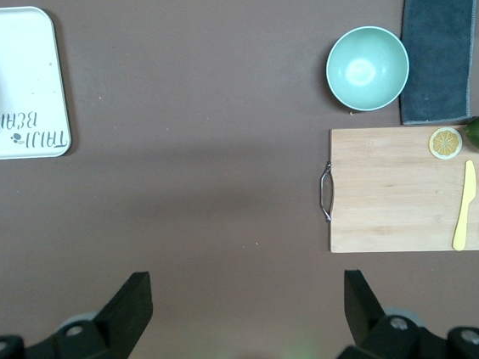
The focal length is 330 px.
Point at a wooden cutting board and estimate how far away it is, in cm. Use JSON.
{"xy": [397, 193], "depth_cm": 60.7}
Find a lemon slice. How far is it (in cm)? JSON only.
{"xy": [447, 140], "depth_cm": 58.5}
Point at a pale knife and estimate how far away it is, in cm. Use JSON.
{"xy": [469, 188], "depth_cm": 60.0}
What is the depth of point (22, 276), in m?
0.666
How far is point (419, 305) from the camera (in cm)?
65.0
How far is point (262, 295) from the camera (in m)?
0.659
